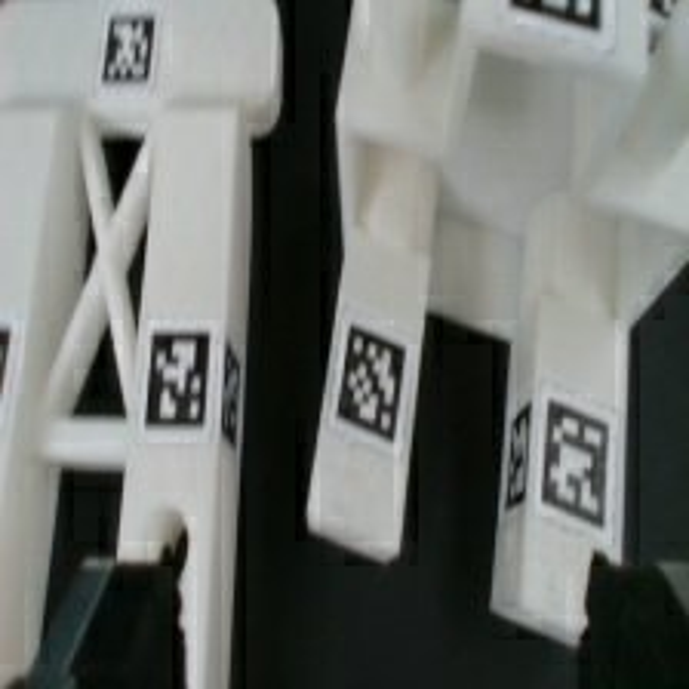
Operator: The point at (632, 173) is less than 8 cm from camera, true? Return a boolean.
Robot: False
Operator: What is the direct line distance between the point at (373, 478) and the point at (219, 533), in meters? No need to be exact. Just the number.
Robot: 0.05
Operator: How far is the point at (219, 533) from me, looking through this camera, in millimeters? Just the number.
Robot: 162
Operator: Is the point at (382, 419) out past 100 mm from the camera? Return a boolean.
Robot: True
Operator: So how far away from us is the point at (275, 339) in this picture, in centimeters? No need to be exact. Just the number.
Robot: 20
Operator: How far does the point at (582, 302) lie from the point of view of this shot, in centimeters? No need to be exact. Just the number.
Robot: 17
